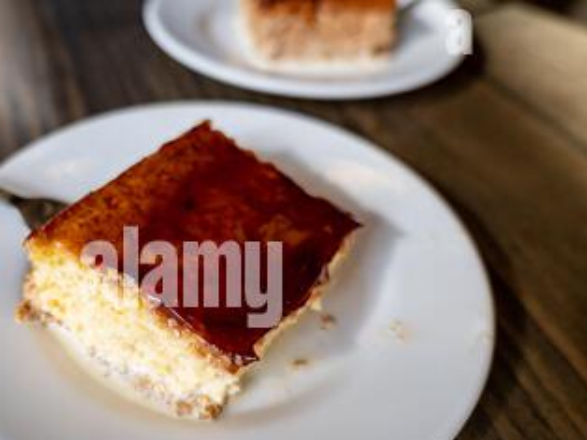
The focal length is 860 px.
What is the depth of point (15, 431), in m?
0.228
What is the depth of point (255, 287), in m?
0.245
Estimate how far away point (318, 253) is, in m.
0.258
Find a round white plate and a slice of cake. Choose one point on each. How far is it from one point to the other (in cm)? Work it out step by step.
Round white plate: at (285, 407), depth ≈ 24.7 cm
Slice of cake: at (199, 261), depth ≈ 24.3 cm
Offset across the image ≈ 4.8 cm
Depth offset = 24.7 - 24.3 = 0.4 cm
Total distance = √(offset across the image² + depth offset²) = √(4.8² + 0.4²) = 4.8 cm
